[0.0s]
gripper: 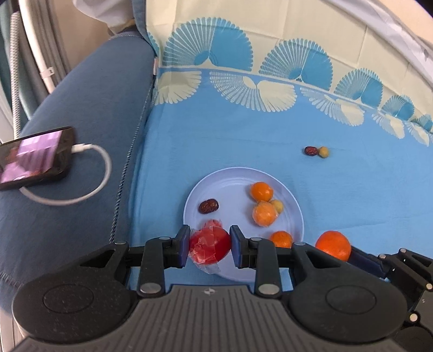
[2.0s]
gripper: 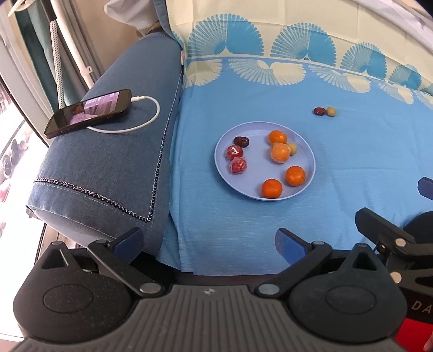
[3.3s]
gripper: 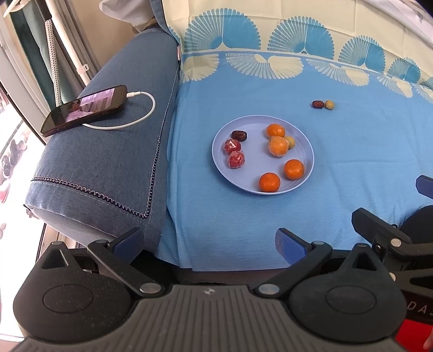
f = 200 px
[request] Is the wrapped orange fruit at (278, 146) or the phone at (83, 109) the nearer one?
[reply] Looks like the phone.
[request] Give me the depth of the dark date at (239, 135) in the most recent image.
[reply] 40.4 cm.
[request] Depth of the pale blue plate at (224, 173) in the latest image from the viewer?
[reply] I'd say 36.8 cm.
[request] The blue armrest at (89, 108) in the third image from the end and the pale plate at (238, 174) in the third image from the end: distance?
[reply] 28.0 cm
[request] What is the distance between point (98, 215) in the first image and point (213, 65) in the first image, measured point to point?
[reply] About 51.5 cm, straight-line.
